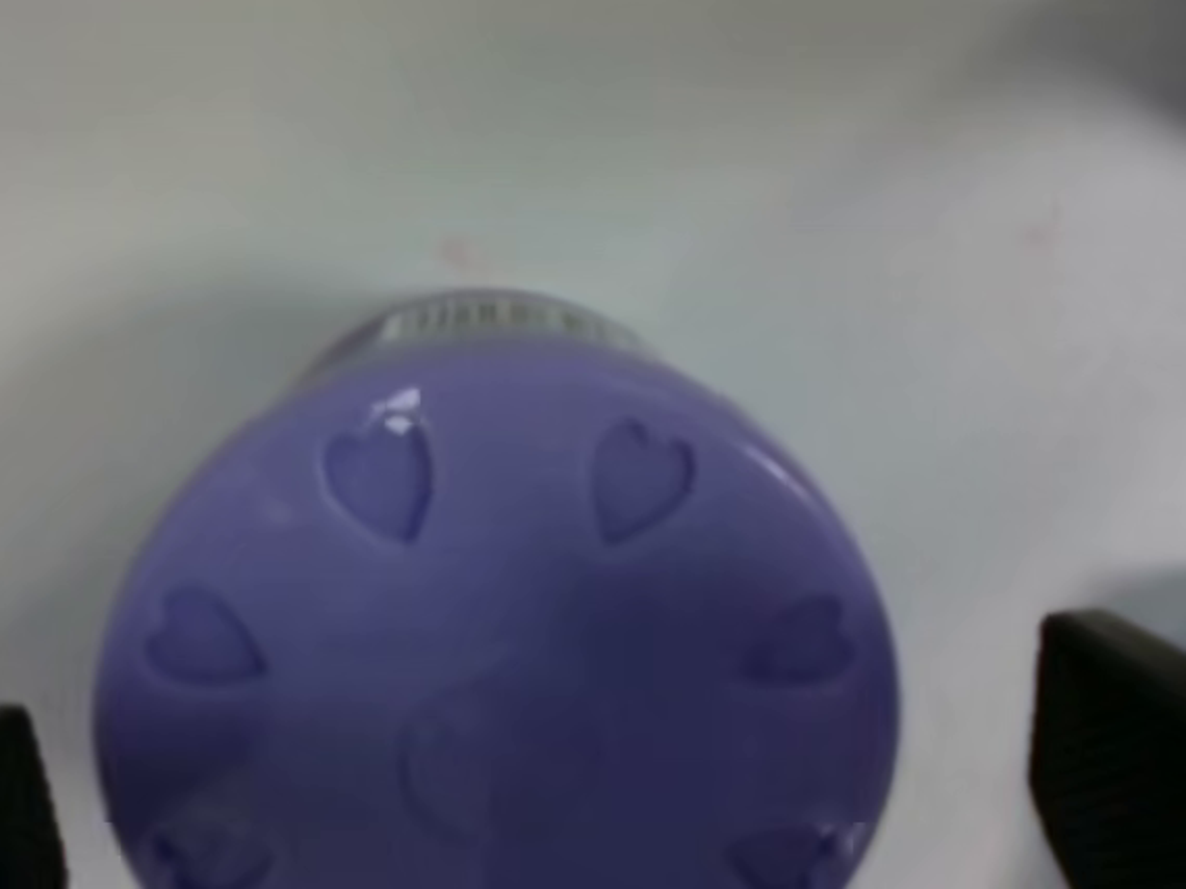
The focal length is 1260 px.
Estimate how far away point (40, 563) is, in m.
0.172
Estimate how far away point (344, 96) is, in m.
0.156
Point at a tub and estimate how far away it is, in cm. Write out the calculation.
Position in the image: (500, 619)
Edge pixels: (119, 590), (874, 590)
Apparent span = 874 - 119 = 755 px
Physical span ≈ 6.8 cm
Distance from the camera = focal length × physical span / apparent span = 1260 × 6.8 / 755 = 11.3 cm
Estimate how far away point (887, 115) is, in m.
0.157
